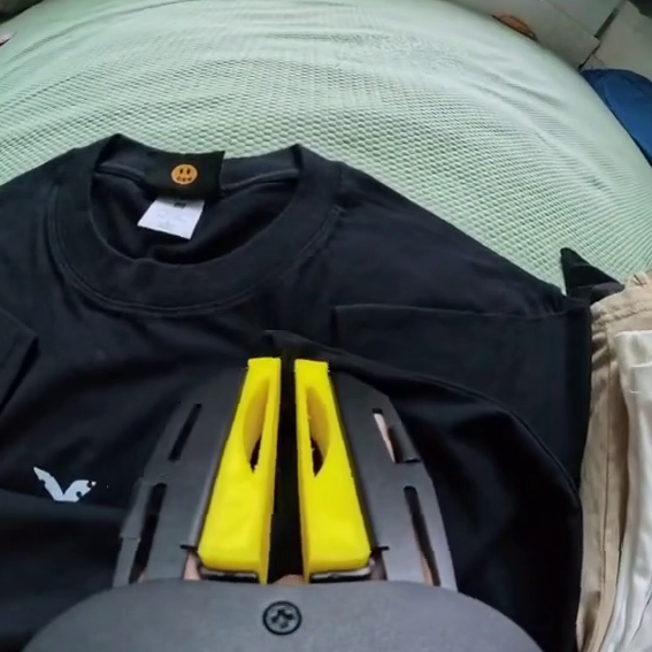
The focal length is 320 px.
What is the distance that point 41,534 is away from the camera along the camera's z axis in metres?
0.094

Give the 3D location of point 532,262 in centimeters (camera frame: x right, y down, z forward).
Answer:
(14.7, -4.9, 20.5)

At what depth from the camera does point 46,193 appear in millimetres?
155

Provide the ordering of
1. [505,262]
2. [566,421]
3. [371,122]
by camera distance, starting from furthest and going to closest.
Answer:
1. [371,122]
2. [505,262]
3. [566,421]

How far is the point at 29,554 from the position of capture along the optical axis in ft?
0.292

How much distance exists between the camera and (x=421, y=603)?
4.1 centimetres

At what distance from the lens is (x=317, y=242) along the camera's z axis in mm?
174

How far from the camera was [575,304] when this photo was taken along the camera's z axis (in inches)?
6.82

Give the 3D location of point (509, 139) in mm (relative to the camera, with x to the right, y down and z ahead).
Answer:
(185, -190, 270)

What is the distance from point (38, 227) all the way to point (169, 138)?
105 mm

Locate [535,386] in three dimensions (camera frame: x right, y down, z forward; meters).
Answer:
(0.123, 0.031, 0.165)

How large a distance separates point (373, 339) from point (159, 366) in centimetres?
10.6

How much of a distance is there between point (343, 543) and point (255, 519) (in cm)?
2.0

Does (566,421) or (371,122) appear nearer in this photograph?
(566,421)

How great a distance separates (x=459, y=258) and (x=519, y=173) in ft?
0.475

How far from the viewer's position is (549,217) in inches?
9.06

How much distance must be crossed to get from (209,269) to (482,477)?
17.5 cm

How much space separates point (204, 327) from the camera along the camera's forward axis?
149 millimetres

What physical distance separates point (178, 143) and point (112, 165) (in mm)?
46

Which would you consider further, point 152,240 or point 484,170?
point 484,170

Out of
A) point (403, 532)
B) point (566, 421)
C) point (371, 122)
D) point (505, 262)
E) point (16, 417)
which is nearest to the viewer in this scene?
point (403, 532)

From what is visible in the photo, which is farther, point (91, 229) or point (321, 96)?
point (321, 96)

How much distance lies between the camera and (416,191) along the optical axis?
0.209 metres
